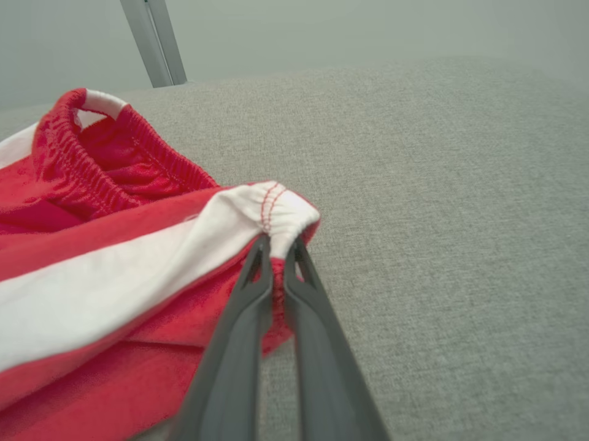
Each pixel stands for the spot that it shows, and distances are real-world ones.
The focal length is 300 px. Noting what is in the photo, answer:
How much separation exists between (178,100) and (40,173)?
0.16 metres

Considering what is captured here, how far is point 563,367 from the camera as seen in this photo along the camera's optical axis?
0.380 feet

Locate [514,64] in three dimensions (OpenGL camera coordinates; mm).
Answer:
(213, 151, -306)

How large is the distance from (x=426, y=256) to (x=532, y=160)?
11.1cm

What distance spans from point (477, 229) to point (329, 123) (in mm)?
122

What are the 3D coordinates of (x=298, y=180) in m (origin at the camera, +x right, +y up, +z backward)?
(0.002, 0.024, -0.184)

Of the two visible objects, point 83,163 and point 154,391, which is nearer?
point 154,391

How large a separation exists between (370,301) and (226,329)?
0.08 meters

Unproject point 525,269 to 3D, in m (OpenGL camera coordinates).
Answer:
(0.103, -0.022, -0.143)

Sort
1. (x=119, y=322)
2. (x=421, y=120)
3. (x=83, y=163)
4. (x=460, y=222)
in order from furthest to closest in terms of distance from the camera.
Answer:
(x=421, y=120) → (x=460, y=222) → (x=83, y=163) → (x=119, y=322)

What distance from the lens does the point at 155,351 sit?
10.1 cm

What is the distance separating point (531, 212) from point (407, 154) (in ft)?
0.24

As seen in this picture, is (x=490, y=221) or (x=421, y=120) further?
(x=421, y=120)

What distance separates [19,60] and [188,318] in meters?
0.70

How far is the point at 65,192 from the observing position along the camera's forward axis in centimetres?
13.2

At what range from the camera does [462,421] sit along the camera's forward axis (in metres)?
0.10

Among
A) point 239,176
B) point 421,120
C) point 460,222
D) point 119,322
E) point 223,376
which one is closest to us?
point 223,376

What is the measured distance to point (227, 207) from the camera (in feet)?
0.33

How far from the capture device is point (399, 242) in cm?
15.3

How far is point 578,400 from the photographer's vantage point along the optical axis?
0.11 m

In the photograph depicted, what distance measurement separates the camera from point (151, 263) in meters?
0.10

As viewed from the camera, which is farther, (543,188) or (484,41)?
(484,41)

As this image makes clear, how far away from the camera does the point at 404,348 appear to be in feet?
0.40
